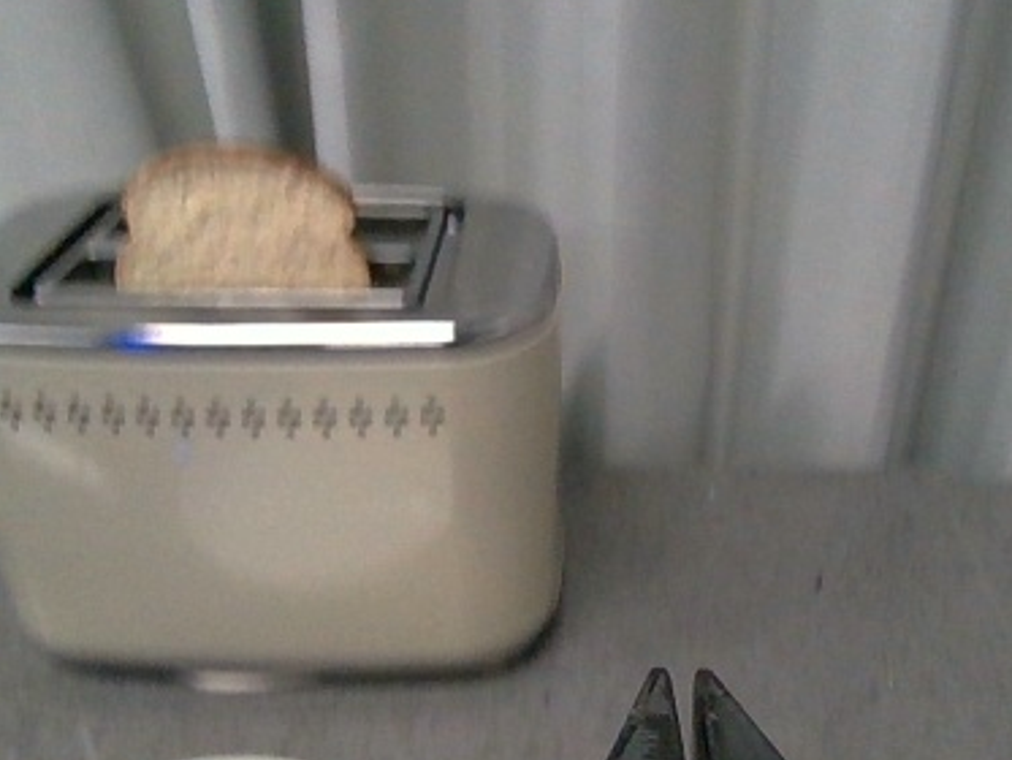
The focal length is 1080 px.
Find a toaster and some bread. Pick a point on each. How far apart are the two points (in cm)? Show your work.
Toaster: pixel (226, 484), depth ≈ 42.4 cm
Bread: pixel (221, 213), depth ≈ 43.2 cm
Gap across the image ≈ 10.9 cm
Depth gap = 43.2 − 42.4 = 0.8 cm
Straight-line distance = √(gap across the image² + depth gap²) = √(10.9² + 0.8²) = 10.9 cm
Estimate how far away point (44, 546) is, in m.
0.447
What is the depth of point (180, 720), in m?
0.478
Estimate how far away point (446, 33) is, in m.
0.559
